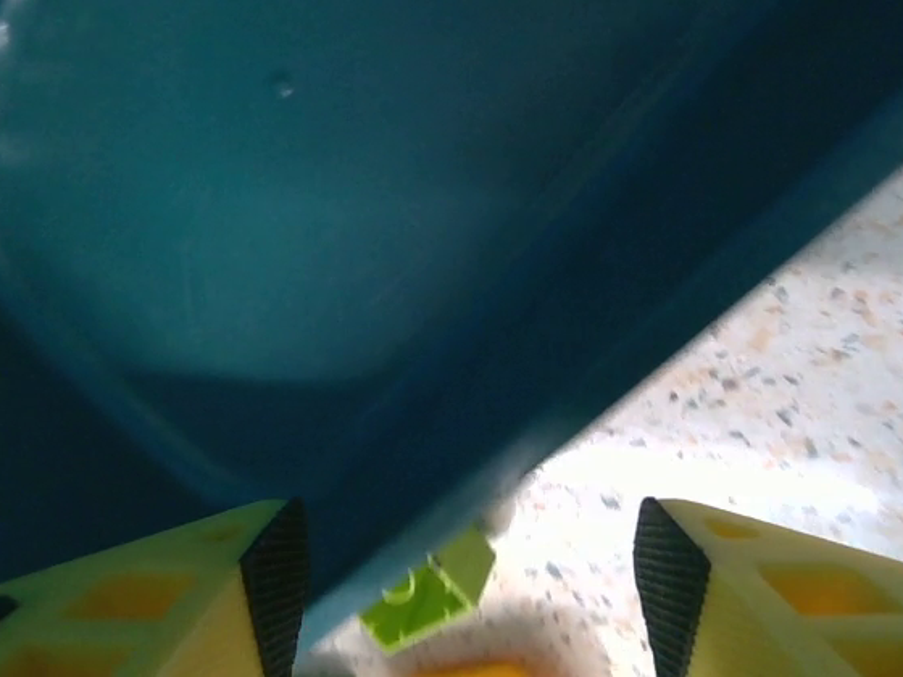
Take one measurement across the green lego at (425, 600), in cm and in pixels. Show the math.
Real size: about 3.6 cm
Opposite edges: (374, 639), (492, 551)
Apparent size = sqrt((492 - 374)^2 + (639 - 551)^2) = 147 px
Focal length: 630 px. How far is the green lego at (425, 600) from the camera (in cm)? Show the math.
Depth = focal length * real size / apparent size = 630 * 3.6 / 147 = 15.4 cm
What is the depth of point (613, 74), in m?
0.116
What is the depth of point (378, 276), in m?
0.145
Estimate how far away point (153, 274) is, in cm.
16.7
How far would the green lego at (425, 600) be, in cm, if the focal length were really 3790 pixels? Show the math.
Depth = focal length * real size / apparent size = 3790 * 3.6 / 147 = 92.8 cm
